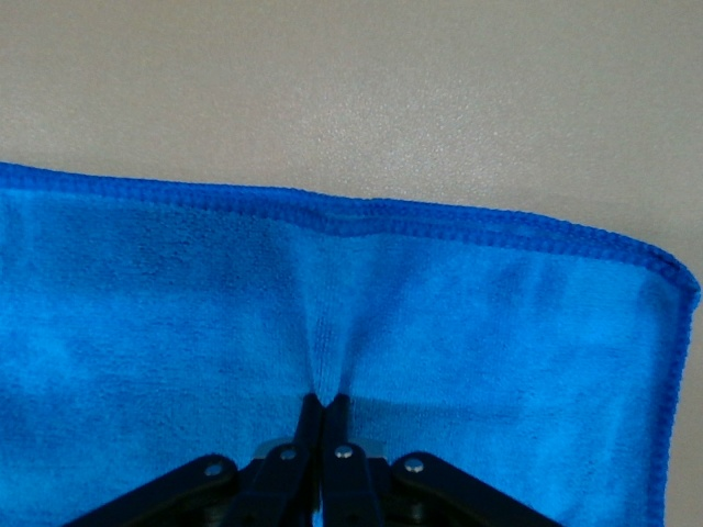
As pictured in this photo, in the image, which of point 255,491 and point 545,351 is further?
point 545,351

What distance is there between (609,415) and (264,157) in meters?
0.150

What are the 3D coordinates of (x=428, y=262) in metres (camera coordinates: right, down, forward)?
(0.024, -0.001, 0.140)

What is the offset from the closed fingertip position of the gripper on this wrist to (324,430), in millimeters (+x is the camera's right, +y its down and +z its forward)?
(1, -7, -29)

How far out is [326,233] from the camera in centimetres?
13.6

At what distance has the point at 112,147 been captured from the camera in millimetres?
134

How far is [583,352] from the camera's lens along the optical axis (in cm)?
14.7

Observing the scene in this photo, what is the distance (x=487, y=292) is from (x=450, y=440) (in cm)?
5.4

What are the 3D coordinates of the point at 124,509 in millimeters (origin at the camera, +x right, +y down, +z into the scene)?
(-52, 55, 95)

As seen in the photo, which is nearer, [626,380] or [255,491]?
[255,491]

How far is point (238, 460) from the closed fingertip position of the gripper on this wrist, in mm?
35

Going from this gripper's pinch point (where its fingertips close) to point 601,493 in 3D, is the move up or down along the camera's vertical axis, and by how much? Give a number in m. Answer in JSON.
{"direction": "down", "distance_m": 0.024}

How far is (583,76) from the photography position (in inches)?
5.37

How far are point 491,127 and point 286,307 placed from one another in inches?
3.51

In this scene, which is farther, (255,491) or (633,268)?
(633,268)

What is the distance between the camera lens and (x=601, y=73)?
0.448 feet

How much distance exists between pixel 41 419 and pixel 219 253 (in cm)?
8.3

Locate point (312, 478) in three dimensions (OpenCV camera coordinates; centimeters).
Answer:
(-1.2, 6.3, 12.4)

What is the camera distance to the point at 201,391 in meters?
0.142

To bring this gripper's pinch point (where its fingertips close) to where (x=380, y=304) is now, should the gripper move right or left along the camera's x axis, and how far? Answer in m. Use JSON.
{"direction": "right", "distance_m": 0.019}

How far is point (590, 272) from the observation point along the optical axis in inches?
5.63

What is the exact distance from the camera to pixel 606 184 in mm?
142

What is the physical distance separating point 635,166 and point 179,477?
16.8cm

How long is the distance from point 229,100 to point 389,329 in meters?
0.090

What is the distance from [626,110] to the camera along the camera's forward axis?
139 millimetres
